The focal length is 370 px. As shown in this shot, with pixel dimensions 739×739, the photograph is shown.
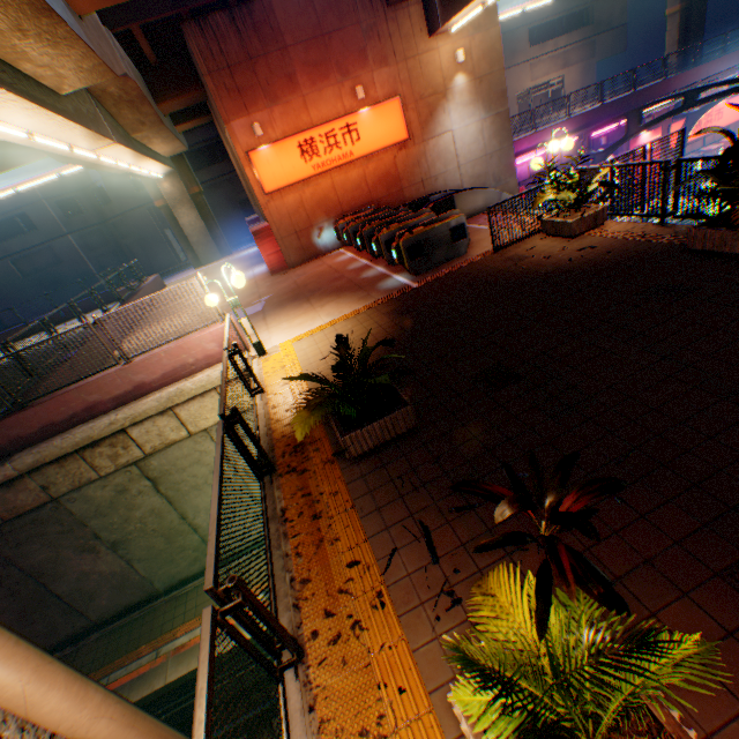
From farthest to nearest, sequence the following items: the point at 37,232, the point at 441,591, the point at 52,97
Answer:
1. the point at 37,232
2. the point at 52,97
3. the point at 441,591

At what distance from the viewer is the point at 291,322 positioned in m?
10.6

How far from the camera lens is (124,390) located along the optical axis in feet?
29.8

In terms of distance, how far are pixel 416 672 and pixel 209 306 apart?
8417 mm

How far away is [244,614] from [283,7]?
59.7ft

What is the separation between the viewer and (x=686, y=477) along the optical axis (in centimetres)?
339

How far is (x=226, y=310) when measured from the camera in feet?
47.0

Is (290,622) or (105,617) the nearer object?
(290,622)

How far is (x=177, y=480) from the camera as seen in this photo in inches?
406

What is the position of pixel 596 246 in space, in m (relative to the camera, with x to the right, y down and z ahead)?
(5.04, -2.73, 8.21)

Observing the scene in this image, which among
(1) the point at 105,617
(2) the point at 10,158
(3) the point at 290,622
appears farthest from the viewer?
(2) the point at 10,158

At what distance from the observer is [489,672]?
173 centimetres

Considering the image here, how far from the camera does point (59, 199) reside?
32875mm

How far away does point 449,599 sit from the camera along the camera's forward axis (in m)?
3.17

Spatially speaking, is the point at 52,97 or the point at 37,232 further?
the point at 37,232

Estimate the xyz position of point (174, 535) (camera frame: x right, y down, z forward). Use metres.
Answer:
(-5.79, 4.93, 10.99)

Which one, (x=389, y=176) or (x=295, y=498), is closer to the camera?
(x=295, y=498)

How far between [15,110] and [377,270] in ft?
29.3

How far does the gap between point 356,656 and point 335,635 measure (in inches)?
10.5

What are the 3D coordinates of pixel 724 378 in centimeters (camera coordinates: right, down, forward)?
(401, 10, 417)

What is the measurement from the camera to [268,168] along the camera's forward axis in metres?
14.8

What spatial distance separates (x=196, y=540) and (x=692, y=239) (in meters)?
14.2

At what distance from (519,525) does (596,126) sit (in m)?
26.3
